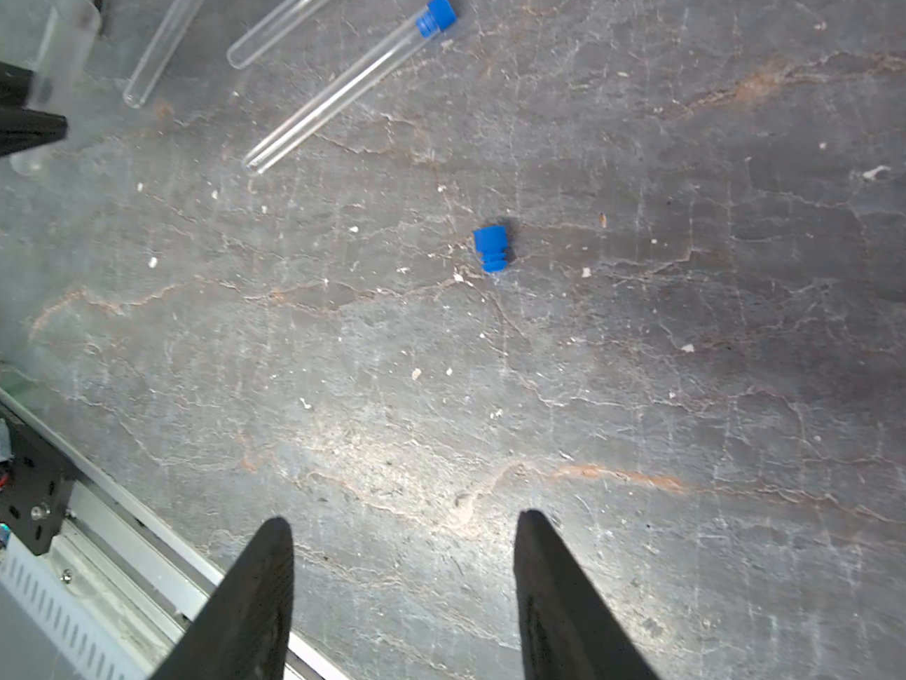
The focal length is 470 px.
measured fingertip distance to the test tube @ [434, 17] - 26cm
